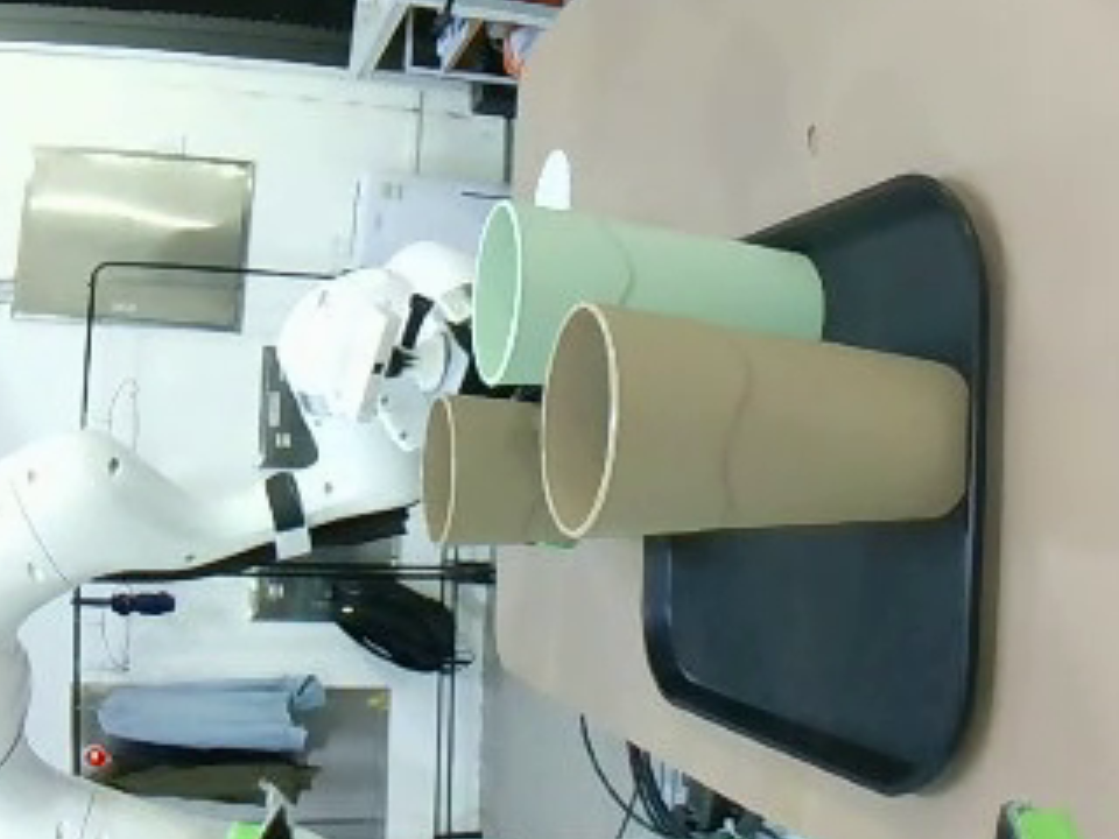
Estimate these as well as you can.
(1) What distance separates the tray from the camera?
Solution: 60.6 cm.
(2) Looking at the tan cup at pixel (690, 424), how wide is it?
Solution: 7.0 cm.
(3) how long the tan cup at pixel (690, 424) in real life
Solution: 16.8 cm.
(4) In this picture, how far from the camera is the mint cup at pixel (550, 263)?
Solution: 54.6 cm.
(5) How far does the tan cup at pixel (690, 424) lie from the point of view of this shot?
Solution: 43.4 cm.
